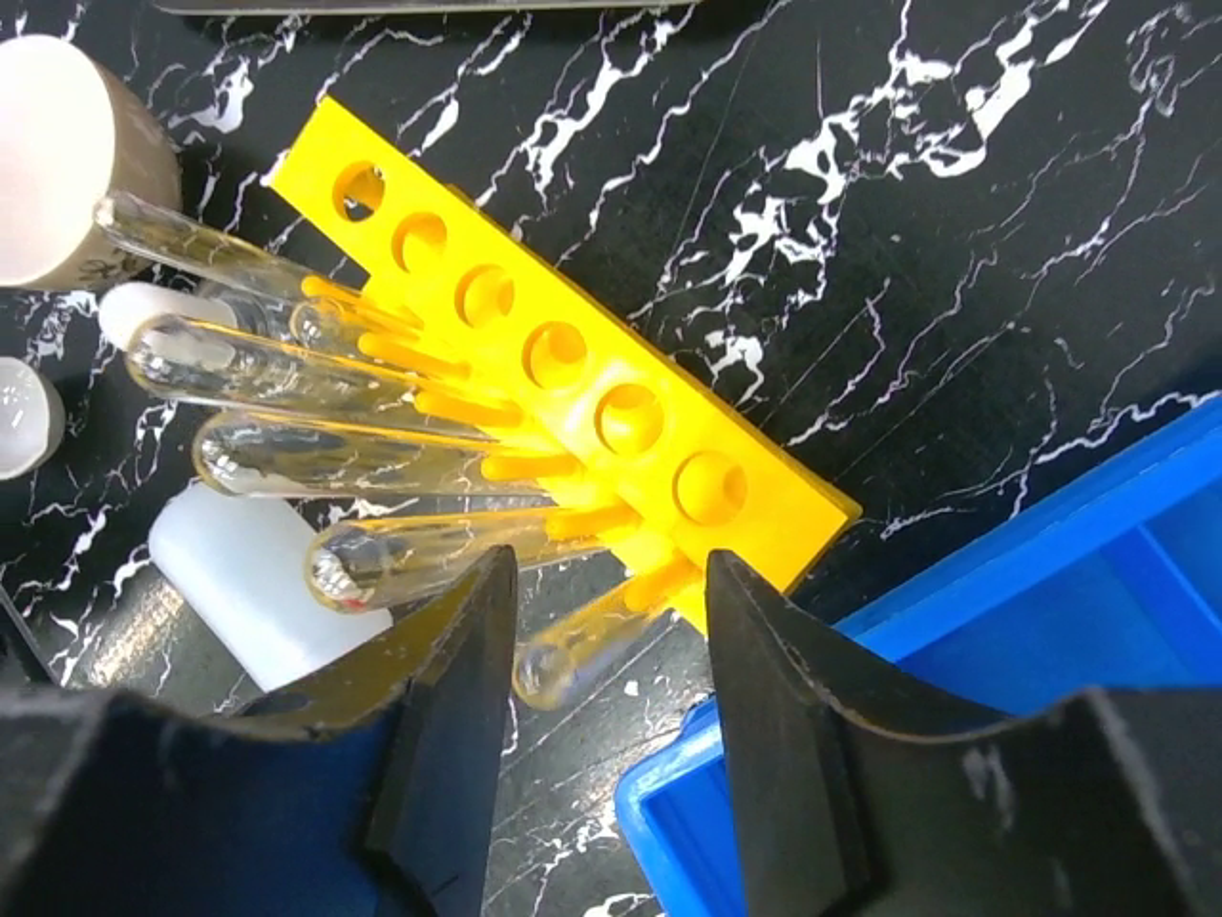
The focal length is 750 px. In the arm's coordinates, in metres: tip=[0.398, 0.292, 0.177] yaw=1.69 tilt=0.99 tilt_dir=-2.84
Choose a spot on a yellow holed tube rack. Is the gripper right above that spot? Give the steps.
Yellow holed tube rack: at (707, 482)
Where the gripper would land: (681, 554)
Gap right in the image: about 0.009 m
Gap up in the image: about 0.021 m
Image right, in the arm's axes = (cos(yaw), sin(yaw)) = (cos(1.69), sin(1.69)) = (-0.119, 0.993)
Image up, in the arm's axes = (-sin(yaw), cos(yaw)) = (-0.993, -0.119)
Move = gap right * image right + gap up * image up = 0.009 * (-0.119, 0.993) + 0.021 * (-0.993, -0.119) = (-0.022, 0.006) m
Target = tip + move = (0.398, 0.292) + (-0.022, 0.006) = (0.376, 0.298) m
Length of the move = sqrt((-0.022)^2 + 0.006^2) = 0.023 m
Lined up (within 0.02 m)? 0.023 >= 0.02, so no
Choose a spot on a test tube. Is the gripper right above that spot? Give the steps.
Test tube: at (367, 562)
Where the gripper would land: (681, 554)
Gap right in the image: about -0.043 m
Gap up in the image: about 0.001 m
Image right, in the arm's axes = (cos(yaw), sin(yaw)) = (cos(1.69), sin(1.69)) = (-0.119, 0.993)
Image up, in the arm's axes = (-sin(yaw), cos(yaw)) = (-0.993, -0.119)
Move = gap right * image right + gap up * image up = -0.043 * (-0.119, 0.993) + 0.001 * (-0.993, -0.119) = (0.004, -0.043) m
Target = tip + move = (0.398, 0.292) + (0.004, -0.043) = (0.402, 0.249) m
Length of the move = sqrt(0.004^2 + (-0.043)^2) = 0.043 m
Lined up (within 0.02 m)? 0.043 >= 0.02, so no
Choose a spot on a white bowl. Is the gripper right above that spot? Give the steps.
White bowl: at (31, 409)
Where the gripper would land: (681, 554)
Gap right in the image: about -0.368 m
Gap up in the image: about 0.076 m
Image right, in the arm's axes = (cos(yaw), sin(yaw)) = (cos(1.69), sin(1.69)) = (-0.119, 0.993)
Image up, in the arm's axes = (-sin(yaw), cos(yaw)) = (-0.993, -0.119)
Move = gap right * image right + gap up * image up = -0.368 * (-0.119, 0.993) + 0.076 * (-0.993, -0.119) = (-0.032, -0.374) m
Target = tip + move = (0.398, 0.292) + (-0.032, -0.374) = (0.366, -0.082) m
Length of the move = sqrt((-0.032)^2 + (-0.374)^2) = 0.375 m
Lined up (within 0.02 m)? 0.375 >= 0.02, so no
